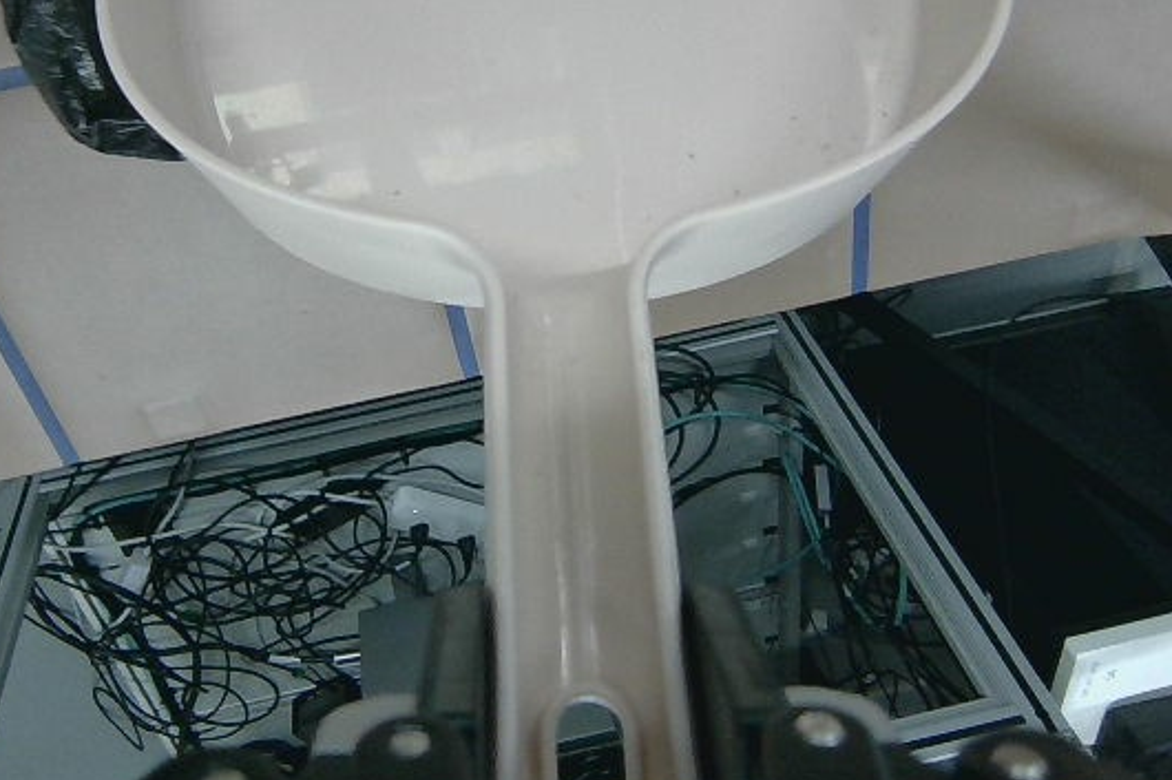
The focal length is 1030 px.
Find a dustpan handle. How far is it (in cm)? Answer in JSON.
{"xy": [582, 555], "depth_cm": 16.4}
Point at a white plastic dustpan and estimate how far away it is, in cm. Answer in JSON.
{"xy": [553, 89], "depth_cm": 26.0}
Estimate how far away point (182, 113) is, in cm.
24.4
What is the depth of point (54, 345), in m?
0.563
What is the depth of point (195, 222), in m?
0.536
